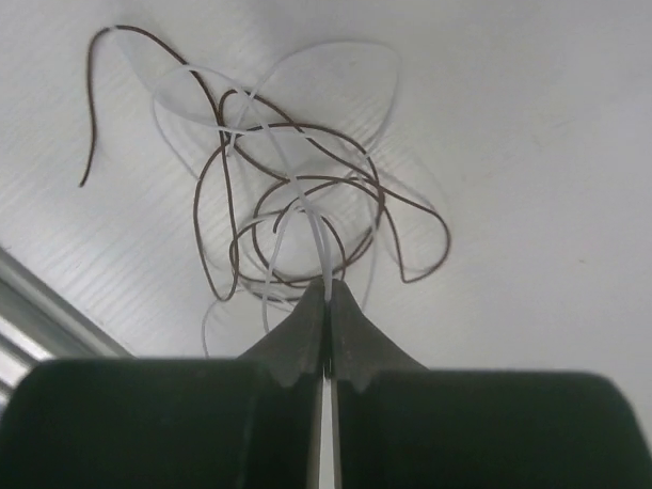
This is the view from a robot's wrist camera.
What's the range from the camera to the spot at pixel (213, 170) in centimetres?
22.6 centimeters
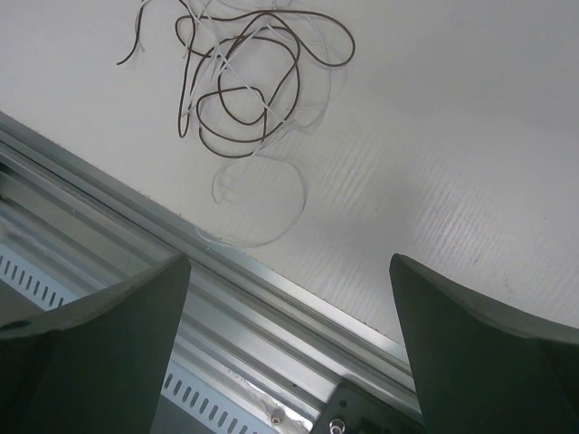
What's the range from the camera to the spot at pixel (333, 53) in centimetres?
27.4 centimeters
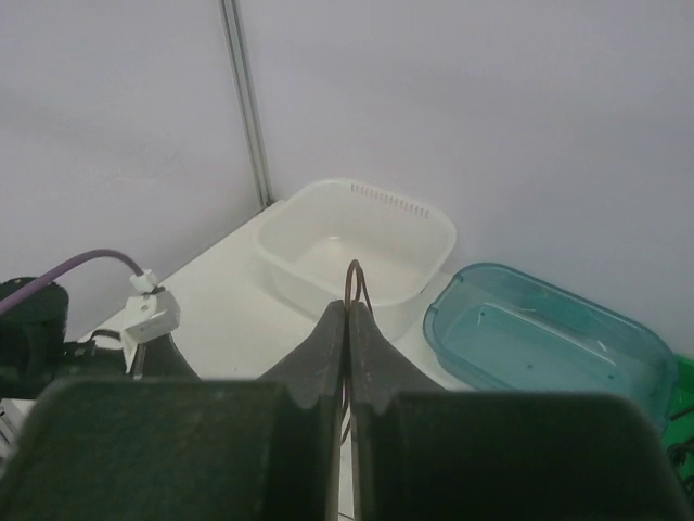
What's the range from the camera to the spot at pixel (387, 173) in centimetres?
84.8 centimeters
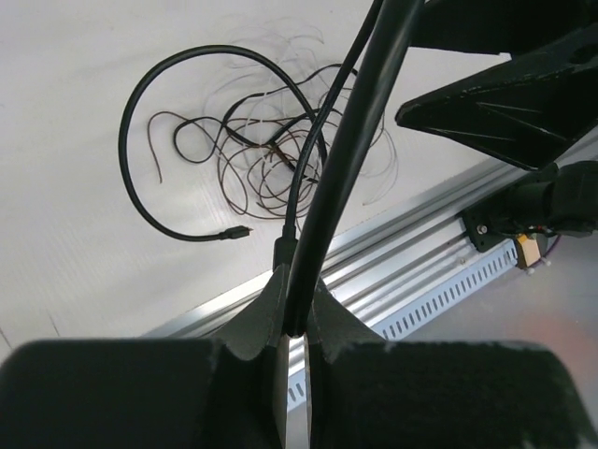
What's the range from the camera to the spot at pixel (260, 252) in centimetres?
43.0 centimeters
